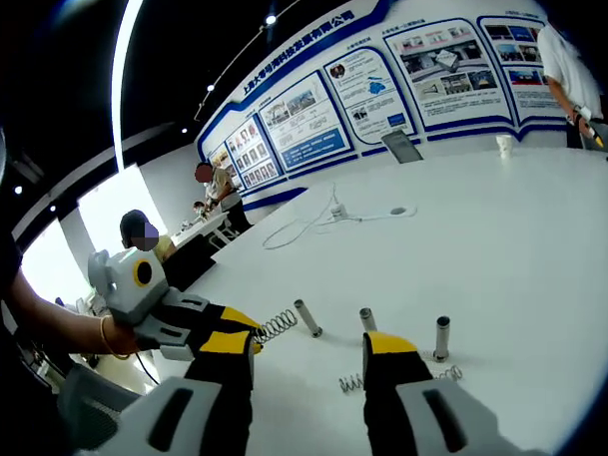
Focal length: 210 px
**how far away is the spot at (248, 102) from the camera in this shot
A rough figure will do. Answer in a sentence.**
Along the camera's viewing axis, the spot at (248, 102) is 2.7 m out.

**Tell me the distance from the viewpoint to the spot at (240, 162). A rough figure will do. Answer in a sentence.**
Looking through the camera, the spot at (240, 162) is about 3.6 m away.

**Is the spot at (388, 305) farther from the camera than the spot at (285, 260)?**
Nope.

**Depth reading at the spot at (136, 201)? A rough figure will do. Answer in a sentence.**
As far as I can tell, the spot at (136, 201) is 3.4 m from the camera.

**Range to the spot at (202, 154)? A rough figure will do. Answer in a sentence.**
The image puts the spot at (202, 154) at a depth of 4.3 m.

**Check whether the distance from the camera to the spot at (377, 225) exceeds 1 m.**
Nope.

